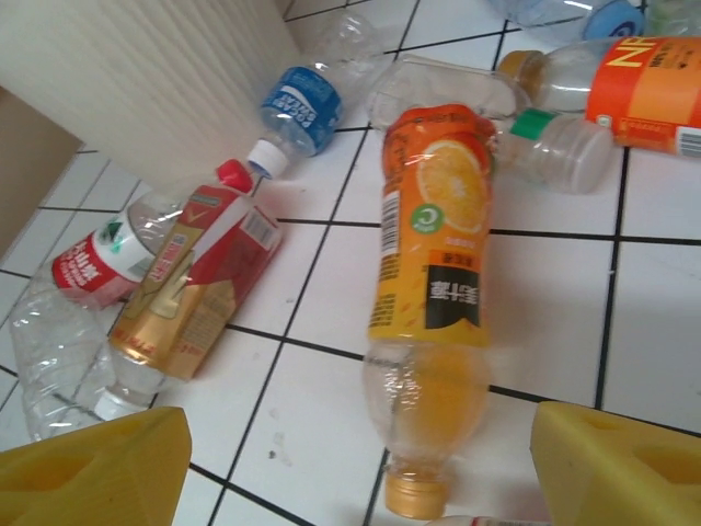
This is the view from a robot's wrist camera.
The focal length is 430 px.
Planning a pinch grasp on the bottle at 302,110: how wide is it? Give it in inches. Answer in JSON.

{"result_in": 2.3}

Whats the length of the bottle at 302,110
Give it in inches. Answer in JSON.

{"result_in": 6.5}

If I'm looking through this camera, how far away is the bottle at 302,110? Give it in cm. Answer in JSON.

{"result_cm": 35.1}

